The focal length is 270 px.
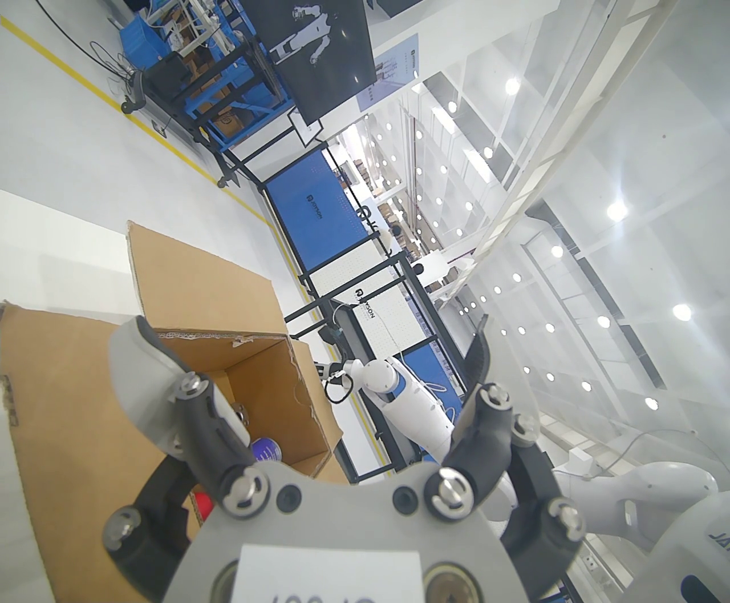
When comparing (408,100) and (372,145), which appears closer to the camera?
(408,100)

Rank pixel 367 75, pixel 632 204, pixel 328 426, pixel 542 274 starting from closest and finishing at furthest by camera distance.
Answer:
pixel 328 426
pixel 367 75
pixel 632 204
pixel 542 274

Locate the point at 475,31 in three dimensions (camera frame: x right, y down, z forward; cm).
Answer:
(151.5, -327.6, 300.3)

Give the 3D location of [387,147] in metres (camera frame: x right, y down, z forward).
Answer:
(0.757, -3.110, 5.264)

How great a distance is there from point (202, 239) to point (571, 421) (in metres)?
7.360

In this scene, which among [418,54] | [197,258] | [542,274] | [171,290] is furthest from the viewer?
[542,274]

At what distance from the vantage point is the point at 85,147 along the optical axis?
126.5 cm

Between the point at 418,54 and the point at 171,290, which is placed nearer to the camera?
the point at 171,290

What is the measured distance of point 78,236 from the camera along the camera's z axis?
0.390 meters

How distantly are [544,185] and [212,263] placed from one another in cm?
566.1

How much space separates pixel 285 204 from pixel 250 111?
106.7cm

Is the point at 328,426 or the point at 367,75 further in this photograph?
the point at 367,75

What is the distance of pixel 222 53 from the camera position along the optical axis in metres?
2.219

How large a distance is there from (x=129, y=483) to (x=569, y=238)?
6.019 metres

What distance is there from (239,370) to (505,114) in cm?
542.4

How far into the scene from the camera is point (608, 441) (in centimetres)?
484.9

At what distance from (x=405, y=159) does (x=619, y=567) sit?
7.398 m

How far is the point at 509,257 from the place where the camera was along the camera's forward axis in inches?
226.95

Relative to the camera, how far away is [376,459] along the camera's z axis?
2.863 metres

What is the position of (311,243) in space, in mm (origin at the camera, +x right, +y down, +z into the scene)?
(-473, -785, 3423)

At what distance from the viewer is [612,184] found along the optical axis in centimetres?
366.2

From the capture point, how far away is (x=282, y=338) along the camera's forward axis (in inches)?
20.48

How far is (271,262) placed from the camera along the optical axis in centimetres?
285.4
